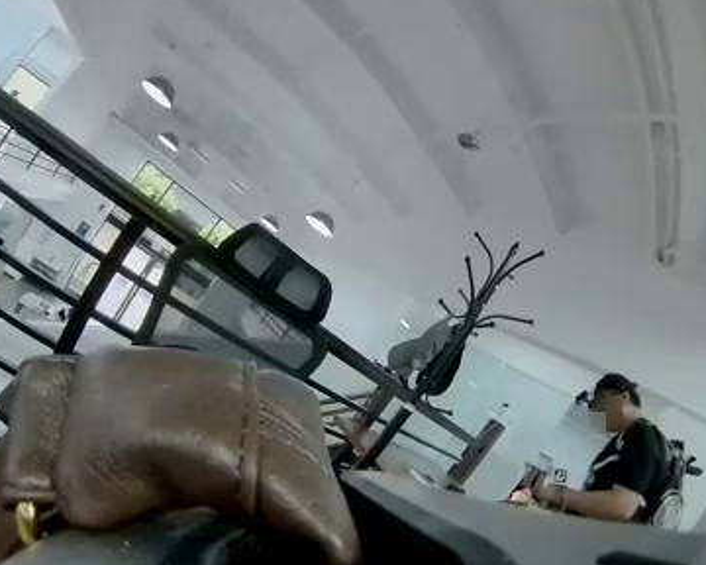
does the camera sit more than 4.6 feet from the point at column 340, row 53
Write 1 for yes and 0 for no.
1
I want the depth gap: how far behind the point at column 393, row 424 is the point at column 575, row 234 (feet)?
6.5 feet
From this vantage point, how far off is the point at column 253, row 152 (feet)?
15.8 feet
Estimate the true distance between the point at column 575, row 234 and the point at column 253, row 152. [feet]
16.0 feet
